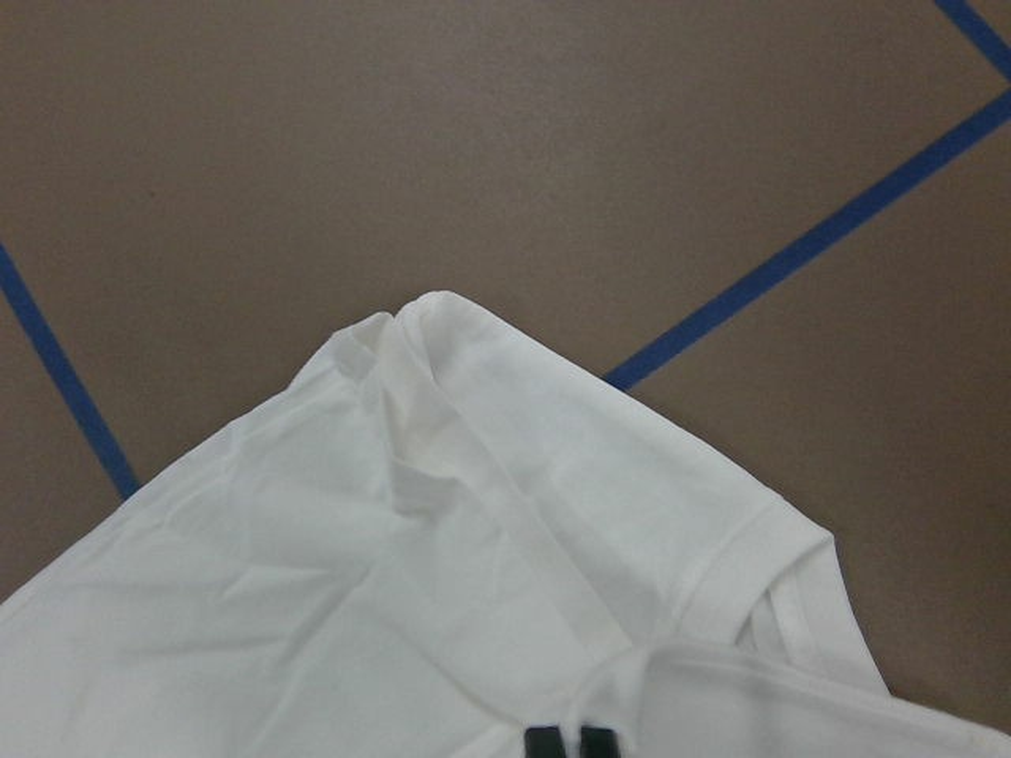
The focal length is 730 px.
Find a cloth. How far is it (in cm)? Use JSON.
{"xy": [398, 561], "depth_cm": 28.3}
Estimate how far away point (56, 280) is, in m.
0.319
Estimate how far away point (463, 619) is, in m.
0.277
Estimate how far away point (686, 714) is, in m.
0.244
